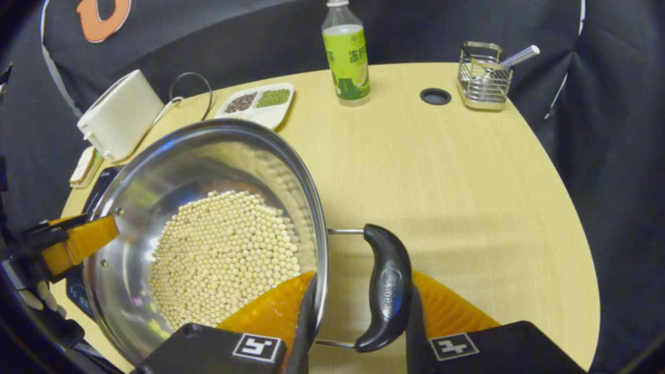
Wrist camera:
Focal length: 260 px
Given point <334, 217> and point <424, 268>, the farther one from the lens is point <334, 217>.
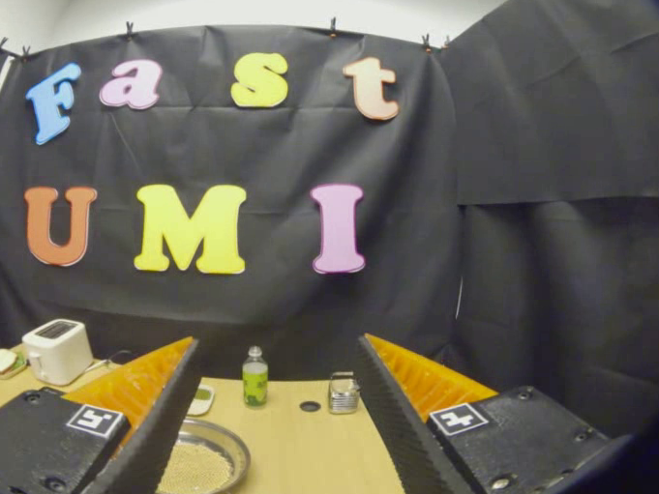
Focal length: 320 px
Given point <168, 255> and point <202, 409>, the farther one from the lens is point <168, 255>.
